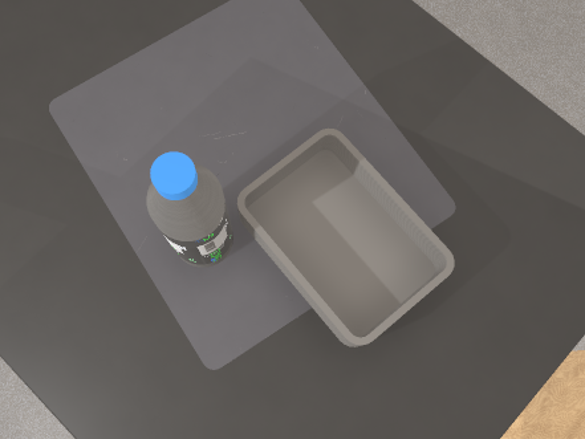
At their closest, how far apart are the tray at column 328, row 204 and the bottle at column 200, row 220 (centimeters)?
1.1

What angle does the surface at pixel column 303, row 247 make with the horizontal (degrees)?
0

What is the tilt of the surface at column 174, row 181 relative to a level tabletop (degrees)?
0

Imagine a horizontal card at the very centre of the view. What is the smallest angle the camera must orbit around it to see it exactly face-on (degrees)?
17

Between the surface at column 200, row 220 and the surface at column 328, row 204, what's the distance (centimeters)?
17.9

